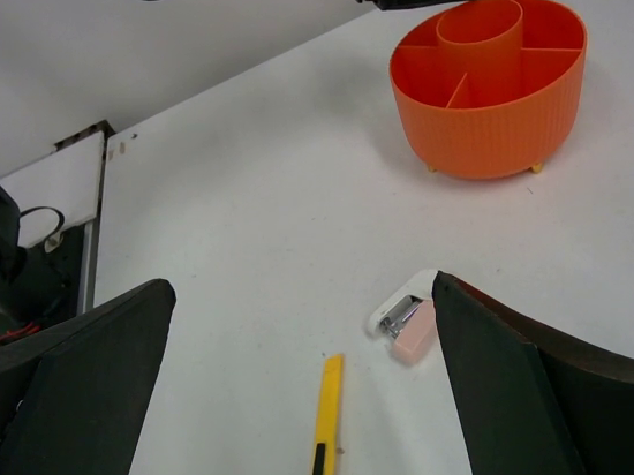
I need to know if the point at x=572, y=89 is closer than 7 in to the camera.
nope
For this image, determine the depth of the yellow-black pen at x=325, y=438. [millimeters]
It's about 306 mm away.
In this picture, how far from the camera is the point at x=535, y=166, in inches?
Estimated at 14.9 in.
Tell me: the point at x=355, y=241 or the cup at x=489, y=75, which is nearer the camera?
the cup at x=489, y=75
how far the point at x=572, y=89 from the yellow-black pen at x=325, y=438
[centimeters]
30.3 cm
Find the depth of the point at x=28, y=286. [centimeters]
Looks like 43.8 cm.
